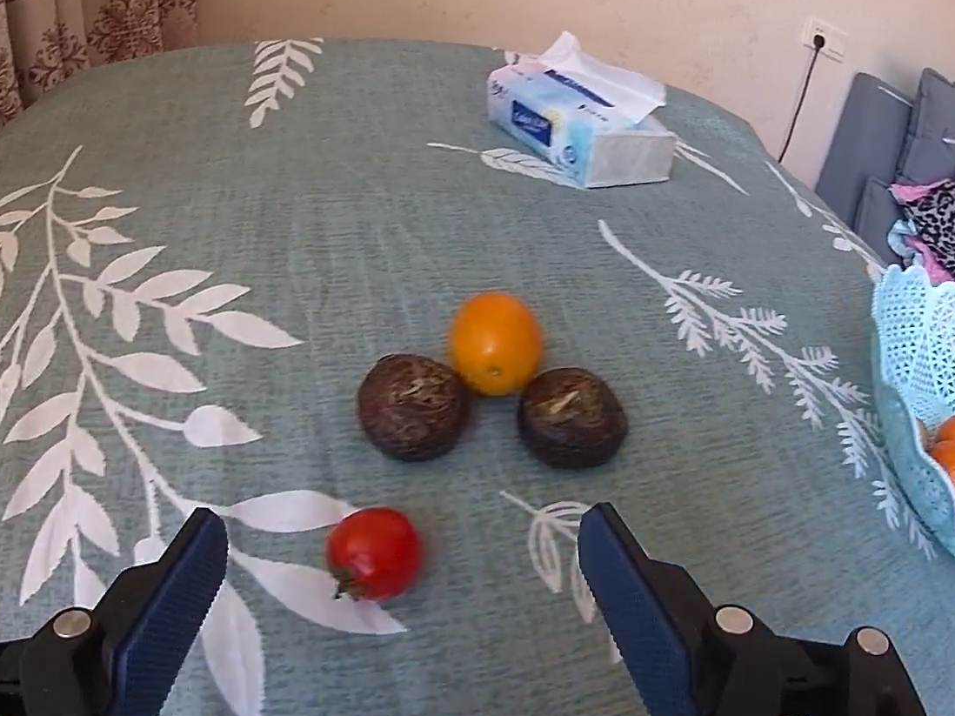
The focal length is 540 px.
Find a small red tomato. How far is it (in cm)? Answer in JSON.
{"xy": [371, 550], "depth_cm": 13.9}
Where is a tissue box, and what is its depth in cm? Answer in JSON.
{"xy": [536, 103], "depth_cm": 33.2}
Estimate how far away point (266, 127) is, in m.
0.350
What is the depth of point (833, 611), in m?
0.139
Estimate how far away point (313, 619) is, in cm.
14.2
